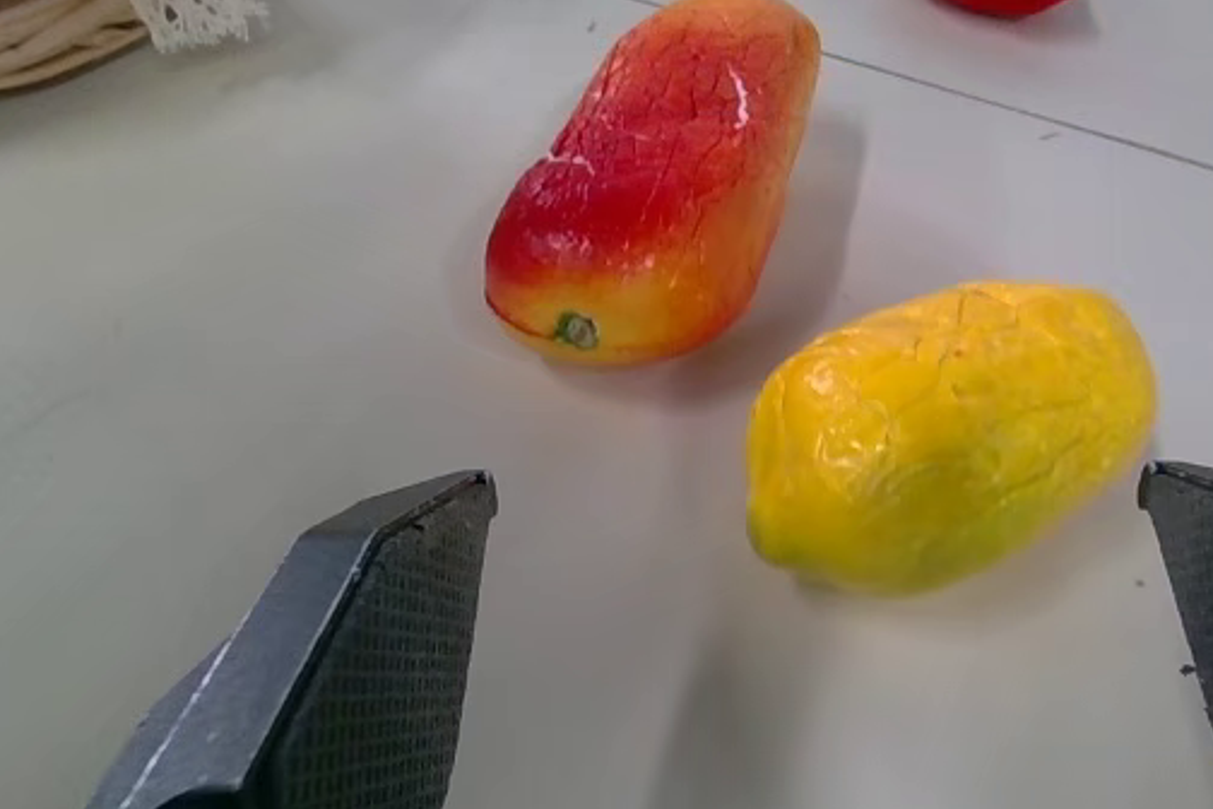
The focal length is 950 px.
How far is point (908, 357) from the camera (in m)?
0.152
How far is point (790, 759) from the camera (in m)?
0.141
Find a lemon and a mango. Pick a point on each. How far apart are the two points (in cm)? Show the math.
Lemon: at (954, 432), depth ~ 14.8 cm
Mango: at (663, 167), depth ~ 18.2 cm
Offset in the image plane ~ 7.0 cm
Depth offset = 18.2 - 14.8 = 3.4 cm
Straight-line distance = sqrt(offset in the image plane**2 + depth offset**2) = sqrt(7.0**2 + 3.4**2) = 7.8 cm
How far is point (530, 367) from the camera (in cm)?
18.8
